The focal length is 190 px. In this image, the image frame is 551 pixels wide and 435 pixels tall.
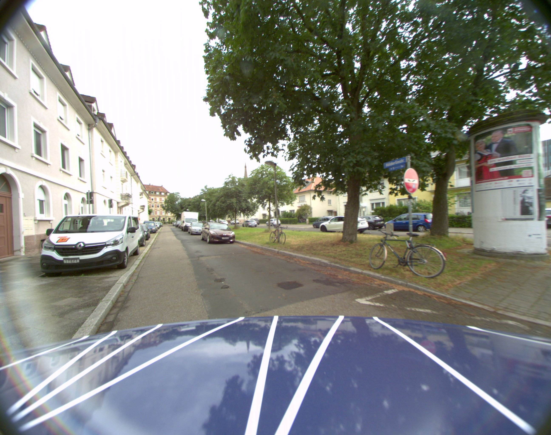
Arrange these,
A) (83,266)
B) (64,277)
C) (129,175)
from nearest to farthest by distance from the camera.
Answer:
(83,266) → (64,277) → (129,175)

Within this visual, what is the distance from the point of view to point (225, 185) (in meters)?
26.6

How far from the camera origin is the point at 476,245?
5973 mm

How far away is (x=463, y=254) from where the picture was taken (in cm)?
684

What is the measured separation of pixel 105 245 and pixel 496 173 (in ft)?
38.1

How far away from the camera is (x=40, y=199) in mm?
9955

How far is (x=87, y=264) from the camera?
542 centimetres

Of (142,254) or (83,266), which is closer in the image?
(83,266)

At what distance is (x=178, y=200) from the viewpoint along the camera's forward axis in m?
77.9

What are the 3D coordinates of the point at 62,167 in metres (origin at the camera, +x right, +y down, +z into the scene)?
(-13.45, -3.25, 12.17)

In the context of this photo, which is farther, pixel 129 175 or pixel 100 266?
pixel 129 175

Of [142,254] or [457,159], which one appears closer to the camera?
[457,159]

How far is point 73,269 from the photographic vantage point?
5395 millimetres

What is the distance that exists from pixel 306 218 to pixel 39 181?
123 ft

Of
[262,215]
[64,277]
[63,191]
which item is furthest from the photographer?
[262,215]

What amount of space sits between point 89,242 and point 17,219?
5.78 metres

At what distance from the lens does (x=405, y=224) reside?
17.3 metres

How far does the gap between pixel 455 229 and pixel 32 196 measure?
1108 inches

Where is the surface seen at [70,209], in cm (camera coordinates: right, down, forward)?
(-1361, -66, 1277)

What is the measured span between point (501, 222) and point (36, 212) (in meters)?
18.3

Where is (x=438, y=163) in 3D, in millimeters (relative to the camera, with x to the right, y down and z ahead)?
(7592, -2647, 9101)

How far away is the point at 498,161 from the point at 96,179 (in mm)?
24777

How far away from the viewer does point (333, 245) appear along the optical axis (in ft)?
28.6
